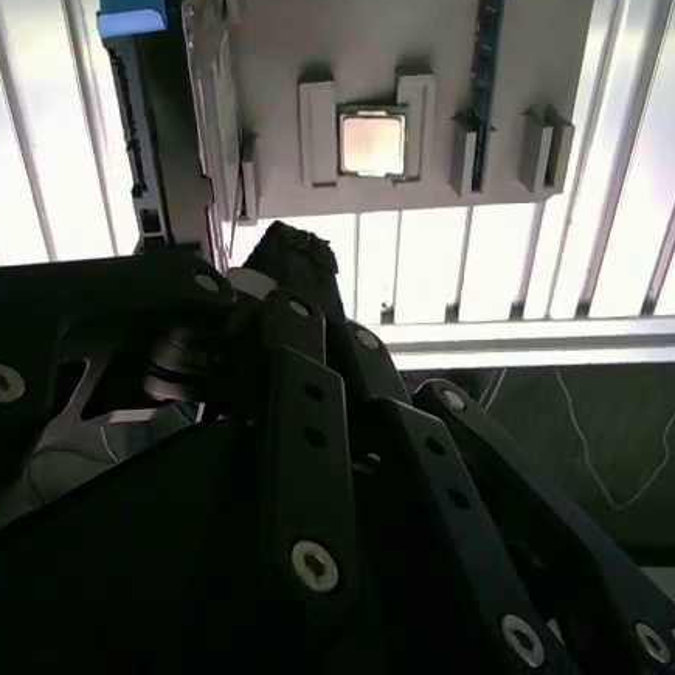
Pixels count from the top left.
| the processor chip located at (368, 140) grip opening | 33 millimetres |
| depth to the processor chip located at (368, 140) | 309 millimetres |
